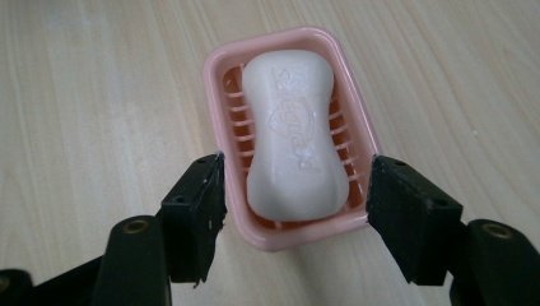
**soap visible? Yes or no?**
yes

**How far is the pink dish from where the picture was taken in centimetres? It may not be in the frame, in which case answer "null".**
The depth is 15.8 cm.

